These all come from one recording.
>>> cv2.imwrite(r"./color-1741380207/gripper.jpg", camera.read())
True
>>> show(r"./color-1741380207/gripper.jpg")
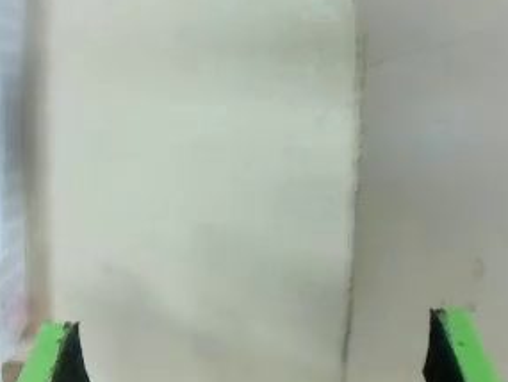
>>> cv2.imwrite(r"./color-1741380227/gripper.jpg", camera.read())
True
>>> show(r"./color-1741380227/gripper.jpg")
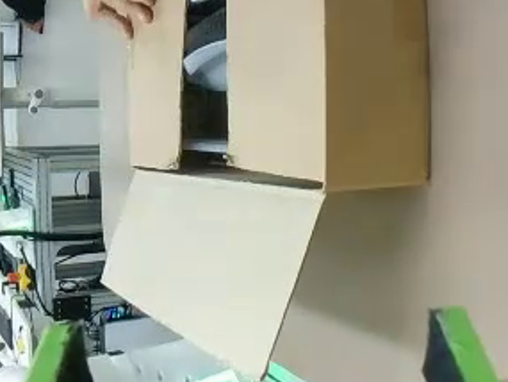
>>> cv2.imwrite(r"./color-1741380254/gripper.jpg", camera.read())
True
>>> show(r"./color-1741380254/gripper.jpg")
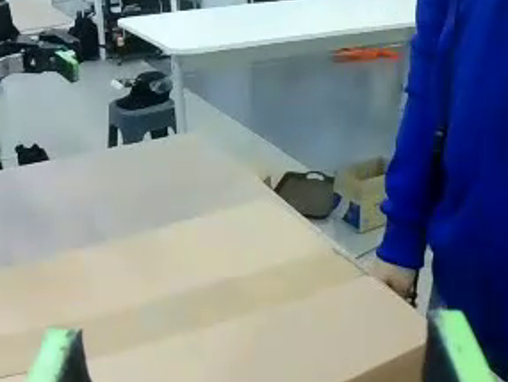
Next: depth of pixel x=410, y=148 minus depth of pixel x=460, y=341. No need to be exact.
0.53 metres
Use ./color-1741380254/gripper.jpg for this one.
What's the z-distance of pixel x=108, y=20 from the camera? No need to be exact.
4.30 metres
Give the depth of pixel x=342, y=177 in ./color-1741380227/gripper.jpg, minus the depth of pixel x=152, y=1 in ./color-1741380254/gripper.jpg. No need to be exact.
-4.16 metres
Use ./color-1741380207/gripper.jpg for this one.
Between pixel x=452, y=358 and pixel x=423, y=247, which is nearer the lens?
pixel x=452, y=358
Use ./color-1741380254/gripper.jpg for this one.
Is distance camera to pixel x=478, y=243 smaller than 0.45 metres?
no
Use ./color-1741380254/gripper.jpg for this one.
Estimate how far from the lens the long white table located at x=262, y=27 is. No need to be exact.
1.86 metres
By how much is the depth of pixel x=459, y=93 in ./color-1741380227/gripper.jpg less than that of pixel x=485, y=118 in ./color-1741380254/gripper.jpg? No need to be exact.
0.10 metres
